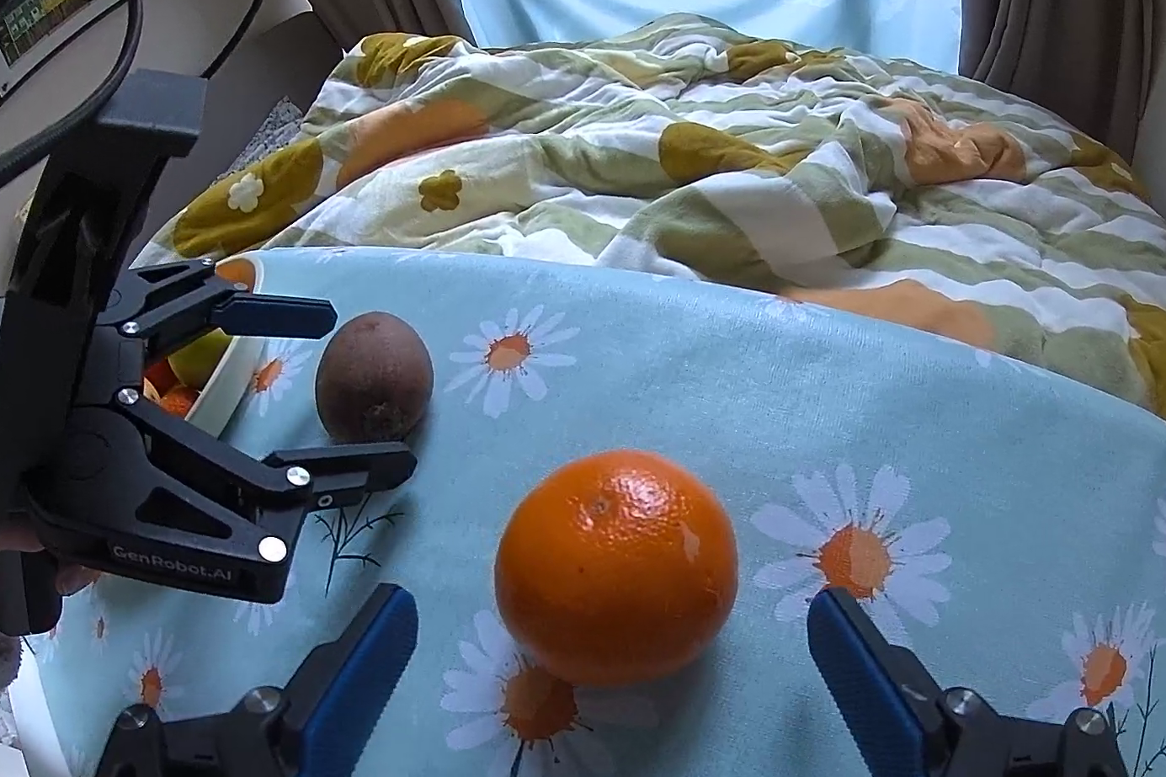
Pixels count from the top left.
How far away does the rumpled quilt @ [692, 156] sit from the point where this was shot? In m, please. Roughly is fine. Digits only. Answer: 0.51
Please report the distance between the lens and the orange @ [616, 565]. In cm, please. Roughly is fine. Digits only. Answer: 10
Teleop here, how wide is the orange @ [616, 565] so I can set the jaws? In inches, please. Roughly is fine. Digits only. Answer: 2
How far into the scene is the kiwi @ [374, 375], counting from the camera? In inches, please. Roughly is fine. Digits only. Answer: 7
